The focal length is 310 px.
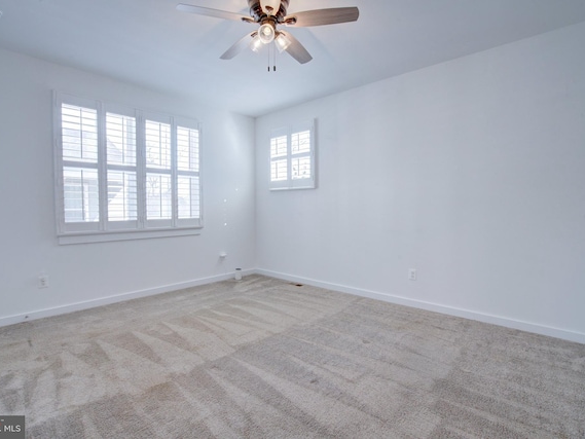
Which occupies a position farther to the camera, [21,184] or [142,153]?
[142,153]

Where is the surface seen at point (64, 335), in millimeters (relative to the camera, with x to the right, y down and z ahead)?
(-2056, 1045, 2739)

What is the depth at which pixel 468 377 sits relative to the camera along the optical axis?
7.10 ft

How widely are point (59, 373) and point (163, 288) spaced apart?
6.64ft

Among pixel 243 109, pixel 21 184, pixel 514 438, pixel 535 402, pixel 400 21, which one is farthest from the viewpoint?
pixel 243 109

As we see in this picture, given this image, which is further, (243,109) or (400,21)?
(243,109)

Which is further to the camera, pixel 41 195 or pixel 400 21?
pixel 41 195

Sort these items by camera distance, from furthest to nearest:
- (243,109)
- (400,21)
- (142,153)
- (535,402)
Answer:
(243,109)
(142,153)
(400,21)
(535,402)

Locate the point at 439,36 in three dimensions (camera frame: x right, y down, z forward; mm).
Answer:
(1293, -1615, 2796)

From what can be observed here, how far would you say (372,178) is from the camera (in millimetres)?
3892

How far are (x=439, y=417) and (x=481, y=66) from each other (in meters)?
3.10

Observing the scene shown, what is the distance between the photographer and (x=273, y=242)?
506 cm

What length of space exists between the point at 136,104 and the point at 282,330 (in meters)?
3.22

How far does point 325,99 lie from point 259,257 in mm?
2703

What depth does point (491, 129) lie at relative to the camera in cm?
306

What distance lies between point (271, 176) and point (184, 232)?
1614 mm

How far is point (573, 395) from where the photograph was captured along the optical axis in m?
1.98

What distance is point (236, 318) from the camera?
10.6 ft

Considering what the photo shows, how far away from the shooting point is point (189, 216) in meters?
4.40

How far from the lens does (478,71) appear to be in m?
3.13

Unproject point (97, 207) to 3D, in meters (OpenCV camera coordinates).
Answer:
(-2.24, -0.14, 3.50)

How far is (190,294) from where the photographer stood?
4056 millimetres

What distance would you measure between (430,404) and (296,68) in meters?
3.19
